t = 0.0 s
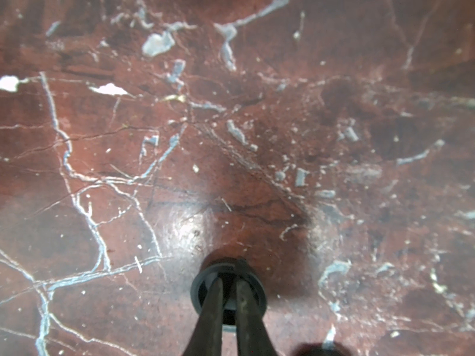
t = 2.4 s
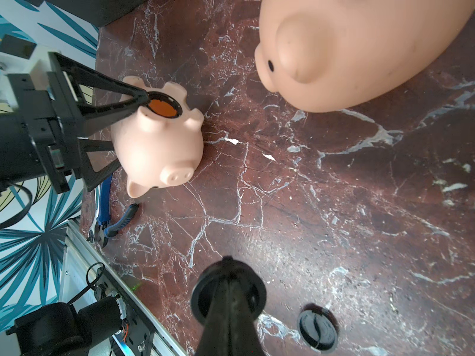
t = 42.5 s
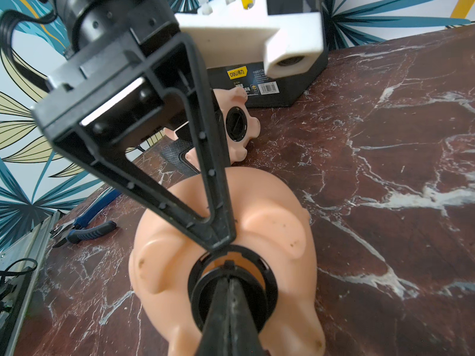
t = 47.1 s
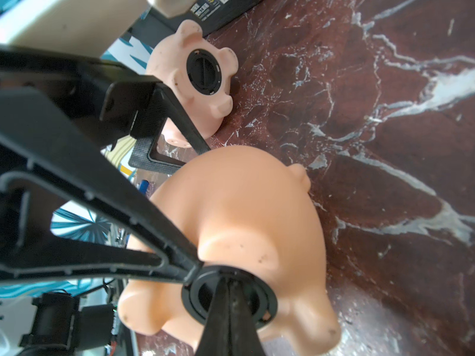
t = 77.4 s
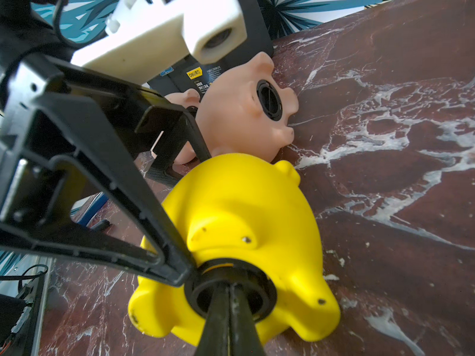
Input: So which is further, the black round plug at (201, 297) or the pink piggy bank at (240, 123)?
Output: The pink piggy bank
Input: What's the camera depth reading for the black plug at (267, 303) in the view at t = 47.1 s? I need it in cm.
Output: 8.4 centimetres
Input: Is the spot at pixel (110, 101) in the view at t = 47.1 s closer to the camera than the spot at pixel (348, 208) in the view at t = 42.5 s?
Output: Yes
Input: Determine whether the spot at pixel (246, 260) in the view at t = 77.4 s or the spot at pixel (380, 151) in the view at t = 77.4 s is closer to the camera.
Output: The spot at pixel (246, 260) in the view at t = 77.4 s
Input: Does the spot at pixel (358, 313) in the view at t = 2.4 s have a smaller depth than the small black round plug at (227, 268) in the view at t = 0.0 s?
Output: No
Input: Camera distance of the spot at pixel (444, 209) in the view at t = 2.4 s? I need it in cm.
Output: 15.6 centimetres
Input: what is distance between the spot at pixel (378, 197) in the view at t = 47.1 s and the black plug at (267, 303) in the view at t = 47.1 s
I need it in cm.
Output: 8.8 centimetres
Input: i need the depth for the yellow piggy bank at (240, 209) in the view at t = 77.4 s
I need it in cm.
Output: 9.1 centimetres
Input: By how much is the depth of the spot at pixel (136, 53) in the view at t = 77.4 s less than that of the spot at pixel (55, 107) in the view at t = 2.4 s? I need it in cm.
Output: 2.7 centimetres
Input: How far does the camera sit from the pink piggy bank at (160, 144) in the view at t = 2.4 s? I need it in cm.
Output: 20.7 centimetres
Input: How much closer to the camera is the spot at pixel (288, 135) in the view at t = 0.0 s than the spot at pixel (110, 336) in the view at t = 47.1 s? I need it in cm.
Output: 26.8 centimetres
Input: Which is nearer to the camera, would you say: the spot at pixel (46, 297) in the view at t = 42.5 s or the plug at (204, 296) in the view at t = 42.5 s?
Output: The plug at (204, 296) in the view at t = 42.5 s
